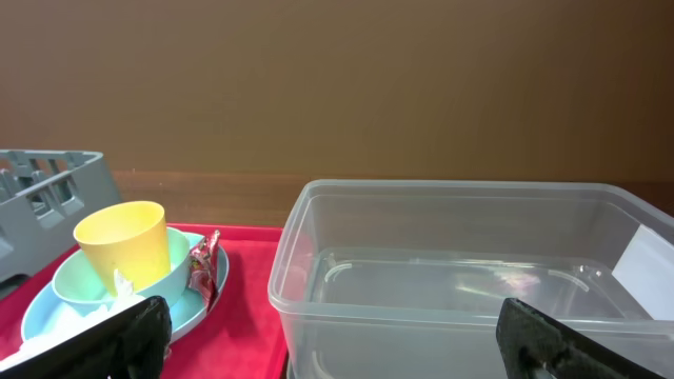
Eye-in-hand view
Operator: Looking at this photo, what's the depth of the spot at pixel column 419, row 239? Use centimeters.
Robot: Close to 38.1 cm.
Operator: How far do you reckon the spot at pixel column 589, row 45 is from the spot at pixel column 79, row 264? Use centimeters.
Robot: I get 69.1 cm.
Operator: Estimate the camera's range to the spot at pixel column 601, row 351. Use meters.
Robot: Around 0.064 m.
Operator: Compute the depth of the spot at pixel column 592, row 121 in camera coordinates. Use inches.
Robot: About 20.8 in.
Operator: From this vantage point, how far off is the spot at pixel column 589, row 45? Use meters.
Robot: It's 0.486 m away.
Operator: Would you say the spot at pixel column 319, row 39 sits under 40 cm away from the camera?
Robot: no
